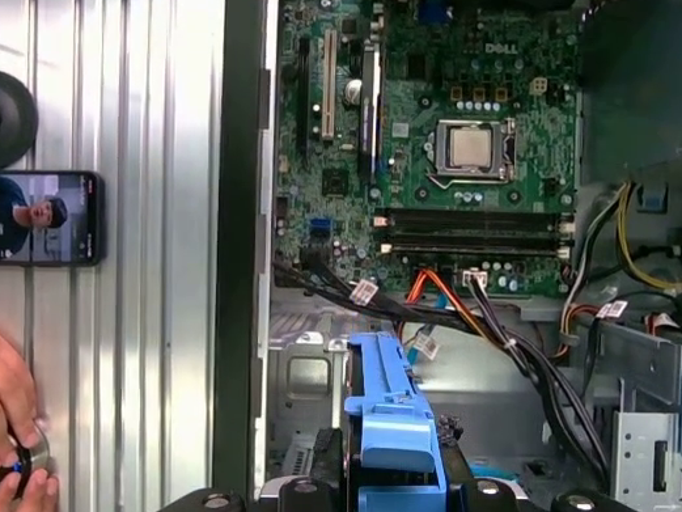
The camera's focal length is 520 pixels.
### Is point (x=419, y=75) farther from the camera than the blue rail at pixel (x=388, y=426), or is it the other way around? Answer in a sentence.
It's point (x=419, y=75).

### Is point (x=255, y=478) further away from the camera than the phone at pixel (x=18, y=218)? Reply YES or NO.
NO

### Estimate the distance between the camera and point (x=545, y=156). Answer in a sentence.
Point (x=545, y=156) sits about 41.6 cm away.

### Distance, point (x=275, y=317) to the phone at pixel (x=18, y=218)? Tell me briefly.
Estimated: 23.6 cm.

### what is distance of point (x=614, y=87) to the camera
Answer in a sentence.
I'd say 36.9 cm.

### distance the blue rail at pixel (x=388, y=426) and point (x=369, y=258)
Answer in a sentence.
I'd say 29.5 cm.

### What is the depth value of point (x=467, y=161)? Tell me briefly.
Maybe 41.3 cm.

